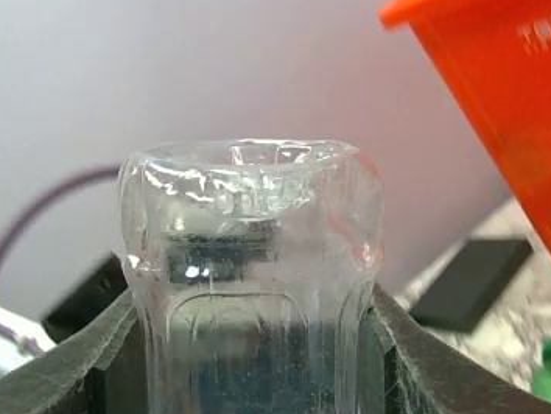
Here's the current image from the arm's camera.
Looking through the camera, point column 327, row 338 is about 12.5 cm away.
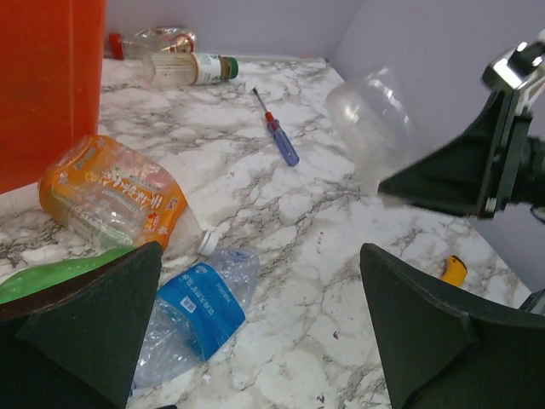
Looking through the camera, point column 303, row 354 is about 39.7 cm away.
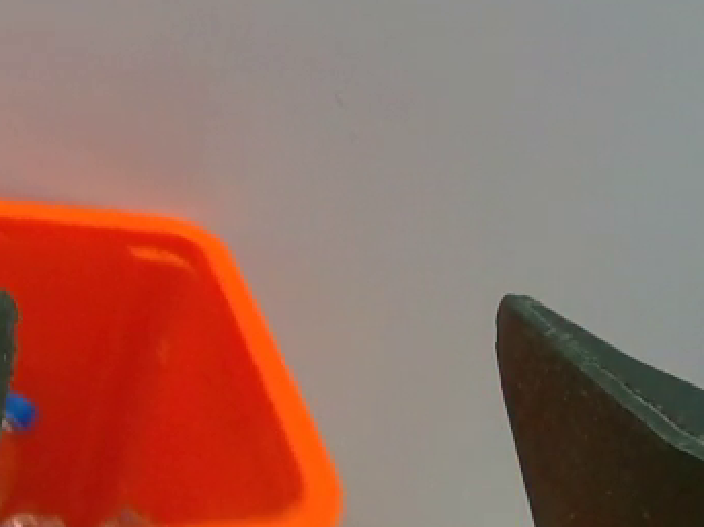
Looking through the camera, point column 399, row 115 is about 56.0 cm away.
